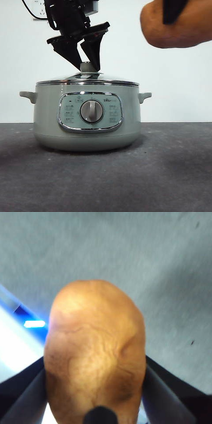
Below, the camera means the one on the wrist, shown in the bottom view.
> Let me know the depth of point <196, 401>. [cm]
Roughly 7.0 cm from the viewpoint.
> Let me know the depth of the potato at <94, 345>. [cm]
Roughly 8.5 cm from the viewpoint.
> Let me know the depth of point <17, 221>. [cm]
Roughly 29.9 cm from the viewpoint.
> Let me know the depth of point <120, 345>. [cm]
Roughly 8.9 cm from the viewpoint.
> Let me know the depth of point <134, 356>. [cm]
Roughly 9.4 cm from the viewpoint.
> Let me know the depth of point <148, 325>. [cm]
Roughly 30.6 cm from the viewpoint.
